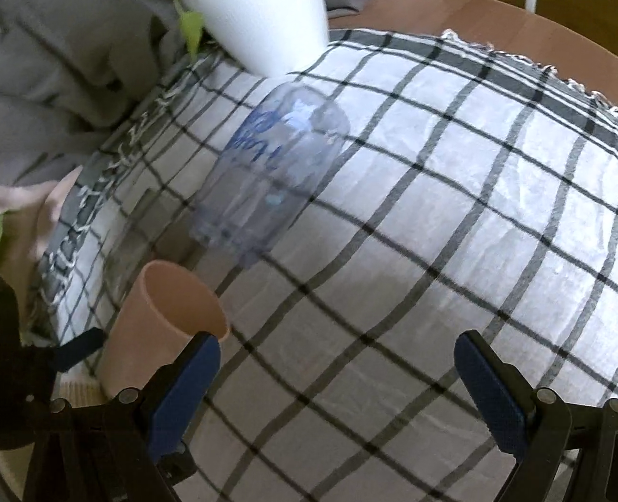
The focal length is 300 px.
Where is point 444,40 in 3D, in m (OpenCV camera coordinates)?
(0.129, -0.212, 0.216)

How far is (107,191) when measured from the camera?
1.095 ft

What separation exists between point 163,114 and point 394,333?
15.56 inches

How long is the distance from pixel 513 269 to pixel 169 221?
11.55 inches

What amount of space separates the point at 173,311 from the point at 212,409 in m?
0.080

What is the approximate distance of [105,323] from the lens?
10.62 inches

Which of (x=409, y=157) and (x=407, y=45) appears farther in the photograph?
(x=407, y=45)

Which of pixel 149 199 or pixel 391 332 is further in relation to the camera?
pixel 149 199

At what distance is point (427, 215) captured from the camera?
0.598 feet

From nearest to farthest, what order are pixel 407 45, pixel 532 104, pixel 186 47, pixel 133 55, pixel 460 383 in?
pixel 460 383 < pixel 532 104 < pixel 407 45 < pixel 133 55 < pixel 186 47

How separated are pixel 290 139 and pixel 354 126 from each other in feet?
0.282

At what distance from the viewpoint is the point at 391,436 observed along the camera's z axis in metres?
0.146

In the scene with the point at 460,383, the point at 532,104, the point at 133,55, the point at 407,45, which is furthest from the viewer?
the point at 133,55

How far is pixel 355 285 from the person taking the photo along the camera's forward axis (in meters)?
0.186

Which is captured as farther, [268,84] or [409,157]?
[268,84]

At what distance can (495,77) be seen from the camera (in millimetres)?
194

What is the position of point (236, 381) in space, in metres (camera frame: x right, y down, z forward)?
(-0.054, 0.093, 0.194)

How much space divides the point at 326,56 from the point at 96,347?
1.170 feet

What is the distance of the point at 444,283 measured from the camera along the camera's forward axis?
16.5cm

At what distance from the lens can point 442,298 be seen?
163 mm

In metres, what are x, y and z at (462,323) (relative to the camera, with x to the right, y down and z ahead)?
(0.090, 0.043, 0.153)

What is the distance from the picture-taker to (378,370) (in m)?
0.164

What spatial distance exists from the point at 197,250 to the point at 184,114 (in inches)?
8.13
